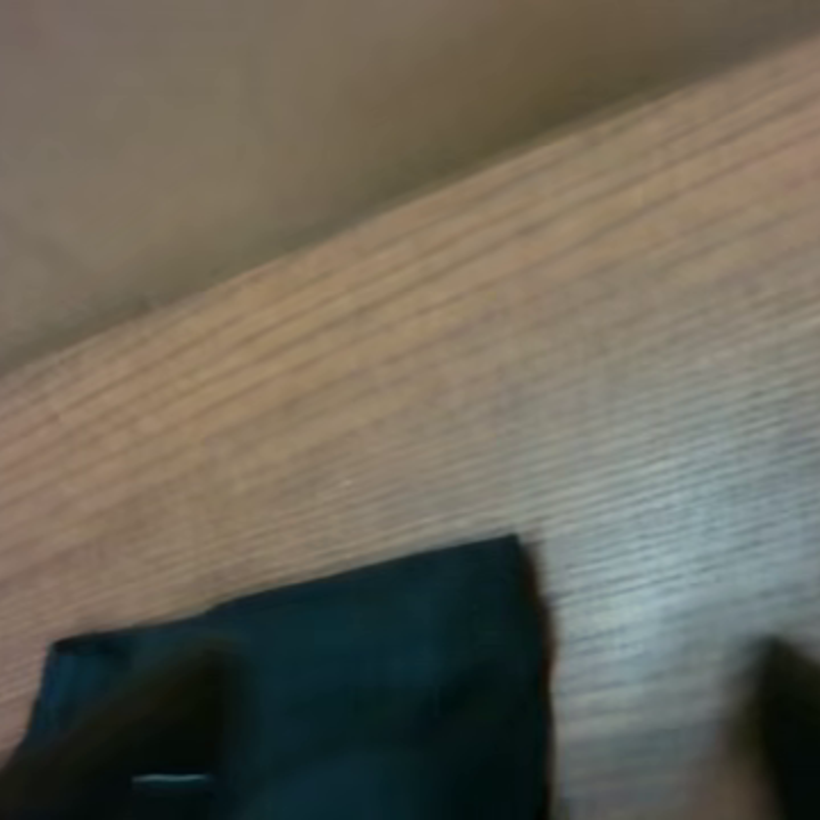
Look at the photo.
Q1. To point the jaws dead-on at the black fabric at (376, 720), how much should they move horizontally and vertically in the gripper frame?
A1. Needs 0.026m left and 0.066m down to point at the black fabric at (376, 720).

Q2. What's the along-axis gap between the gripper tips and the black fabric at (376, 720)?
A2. 0.053m from the fingertips.

